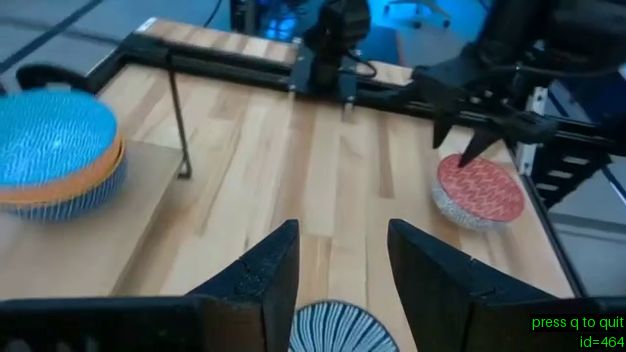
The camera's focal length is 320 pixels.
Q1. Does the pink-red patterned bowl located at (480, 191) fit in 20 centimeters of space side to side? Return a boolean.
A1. True

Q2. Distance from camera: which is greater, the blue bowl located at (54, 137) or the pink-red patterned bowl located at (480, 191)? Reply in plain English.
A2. The pink-red patterned bowl is more distant.

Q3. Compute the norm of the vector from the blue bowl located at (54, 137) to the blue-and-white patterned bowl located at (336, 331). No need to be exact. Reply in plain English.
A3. About 31 centimeters apart.

